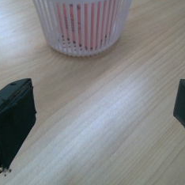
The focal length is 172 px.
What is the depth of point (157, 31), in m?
0.290
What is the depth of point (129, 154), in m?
0.173
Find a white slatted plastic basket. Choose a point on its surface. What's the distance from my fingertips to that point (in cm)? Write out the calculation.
Where the fingertips would meet: pixel (109, 93), depth ≈ 11.2 cm
White slatted plastic basket: pixel (82, 23), depth ≈ 19.3 cm
Ahead = object depth - fingertip depth = 19.3 - 11.2 = 8.1 cm
Right of the fingertips ≈ -2.3 cm
Down from the fingertips ≈ -7.7 cm
Straight-line distance = √(ahead² + right² + down²) = √(8.1² + (-2.3)² + (-7.7)²) = 11.4 cm
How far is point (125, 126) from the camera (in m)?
0.190
